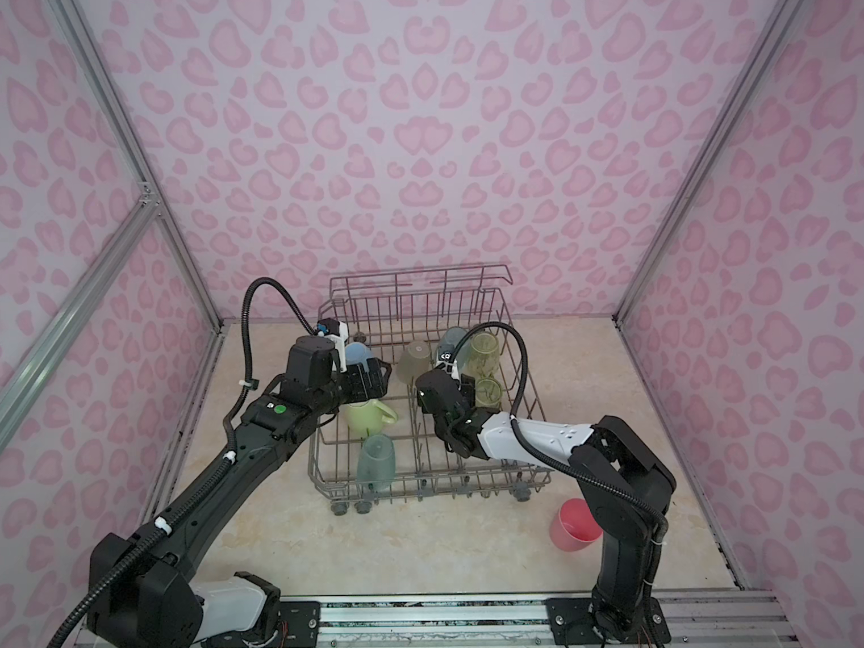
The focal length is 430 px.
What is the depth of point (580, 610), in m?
0.755
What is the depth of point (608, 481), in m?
0.492
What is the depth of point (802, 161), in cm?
71.9
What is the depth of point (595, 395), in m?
1.067
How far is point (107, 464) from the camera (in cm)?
82.8
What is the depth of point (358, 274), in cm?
113.3
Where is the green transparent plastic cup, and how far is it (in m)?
(484, 357), 1.005 m
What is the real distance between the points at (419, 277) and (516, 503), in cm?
61.5
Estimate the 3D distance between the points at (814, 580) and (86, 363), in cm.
131.9
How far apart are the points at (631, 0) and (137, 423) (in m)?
1.235
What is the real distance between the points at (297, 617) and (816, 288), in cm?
104.3
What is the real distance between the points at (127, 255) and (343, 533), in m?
0.692
